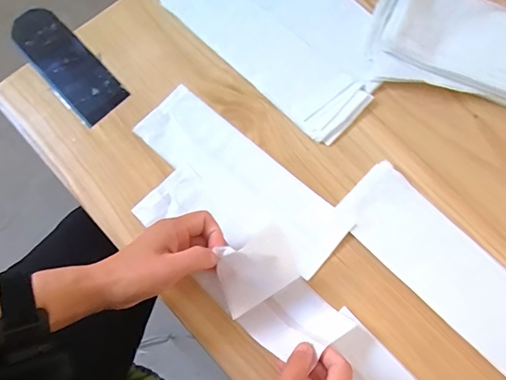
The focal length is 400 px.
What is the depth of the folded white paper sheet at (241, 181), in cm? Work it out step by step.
Edges: (153, 110), (332, 254)
True size ≈ 24.4 cm
Size in pixels = √((332 - 153)² + (254 - 110)²) = 230 px
Distance = focal length × true size / size in pixels = 400 × 24.4 / 230 = 42.4 cm
